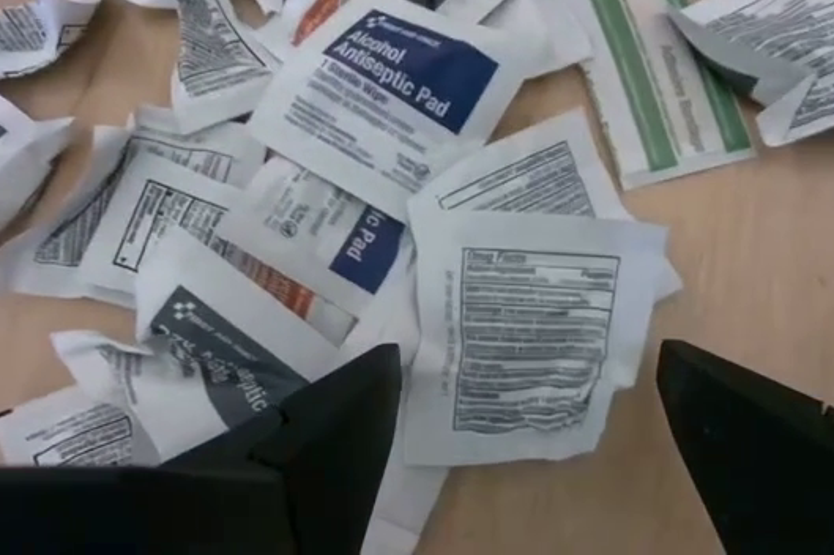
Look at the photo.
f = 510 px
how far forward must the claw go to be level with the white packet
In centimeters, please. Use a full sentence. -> Along where the gripper points, the separation between its tips and the white packet is 0.6 cm.
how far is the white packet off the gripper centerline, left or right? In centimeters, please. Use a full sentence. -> The side offset from the fingertips to the white packet works out to 0.1 cm to the right.
